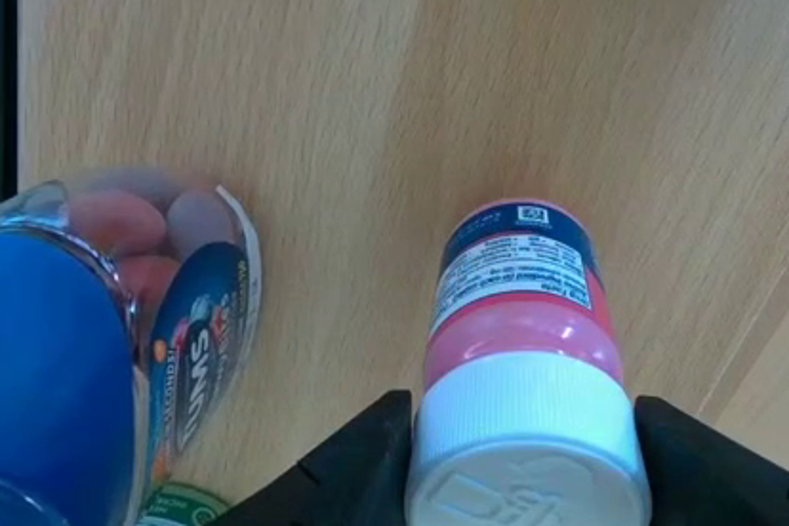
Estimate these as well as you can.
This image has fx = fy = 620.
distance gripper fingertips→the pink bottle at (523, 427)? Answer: 0.025 m
